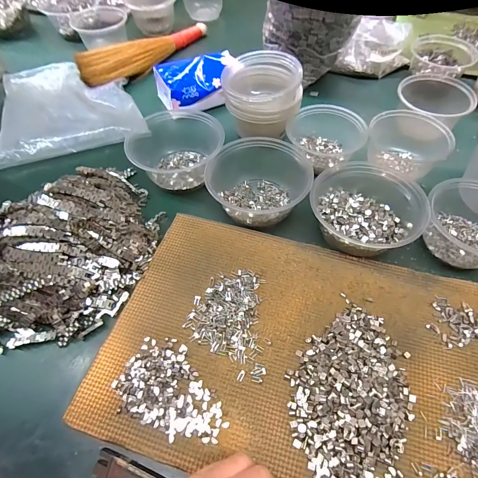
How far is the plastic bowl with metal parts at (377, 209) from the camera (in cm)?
38.6
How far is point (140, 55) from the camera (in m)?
0.592
